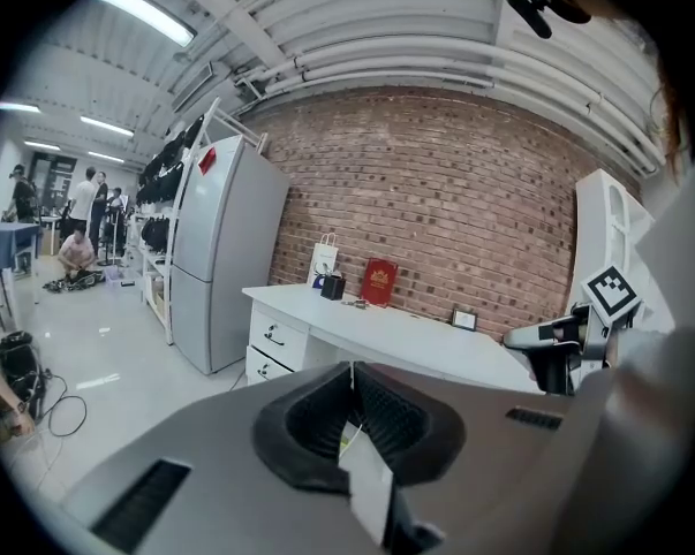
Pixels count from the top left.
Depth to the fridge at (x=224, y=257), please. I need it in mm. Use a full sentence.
The range from the camera to the fridge at (x=224, y=257) is 890 mm.
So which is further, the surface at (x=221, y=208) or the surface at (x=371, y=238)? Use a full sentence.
As for the surface at (x=221, y=208) and the surface at (x=371, y=238), the farther away is the surface at (x=371, y=238).
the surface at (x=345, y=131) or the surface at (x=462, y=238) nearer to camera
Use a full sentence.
Of the surface at (x=345, y=131) and the surface at (x=462, y=238), the one in front from the camera's view is the surface at (x=462, y=238).
